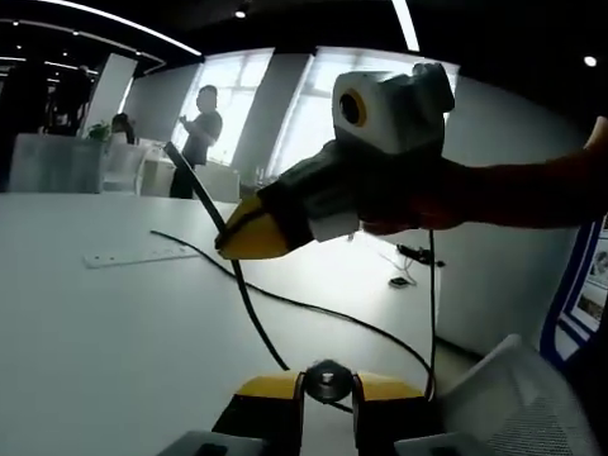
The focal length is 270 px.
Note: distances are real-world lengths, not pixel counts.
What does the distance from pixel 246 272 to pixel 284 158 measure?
2667 millimetres

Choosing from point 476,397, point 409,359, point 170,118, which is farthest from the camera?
point 170,118

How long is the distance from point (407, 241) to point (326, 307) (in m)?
1.98

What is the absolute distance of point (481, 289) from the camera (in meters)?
1.89

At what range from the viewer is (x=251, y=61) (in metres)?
3.51

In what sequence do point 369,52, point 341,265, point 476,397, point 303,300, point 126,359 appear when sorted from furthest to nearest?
point 369,52, point 341,265, point 303,300, point 476,397, point 126,359

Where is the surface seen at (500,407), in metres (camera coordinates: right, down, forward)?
(0.246, 0.223, 0.211)

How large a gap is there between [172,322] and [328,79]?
3.17 m

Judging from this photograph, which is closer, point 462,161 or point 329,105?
point 462,161

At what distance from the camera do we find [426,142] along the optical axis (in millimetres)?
159

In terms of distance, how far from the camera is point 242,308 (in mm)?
461

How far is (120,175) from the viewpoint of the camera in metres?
2.25

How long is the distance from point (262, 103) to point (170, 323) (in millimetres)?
3422

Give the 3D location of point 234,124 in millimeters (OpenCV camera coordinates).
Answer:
(-1007, -1492, 3577)

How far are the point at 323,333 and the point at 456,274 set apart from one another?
79.75 inches

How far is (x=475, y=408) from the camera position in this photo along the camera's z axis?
0.25m

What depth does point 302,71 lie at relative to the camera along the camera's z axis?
2955 millimetres

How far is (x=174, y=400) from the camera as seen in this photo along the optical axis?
21.6 cm

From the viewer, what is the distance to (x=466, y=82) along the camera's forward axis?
6.325 feet

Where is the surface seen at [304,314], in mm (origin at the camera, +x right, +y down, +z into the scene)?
(0, 171, 511)

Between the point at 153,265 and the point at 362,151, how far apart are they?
489mm

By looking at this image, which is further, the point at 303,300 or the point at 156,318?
the point at 303,300

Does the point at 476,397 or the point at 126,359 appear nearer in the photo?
the point at 126,359
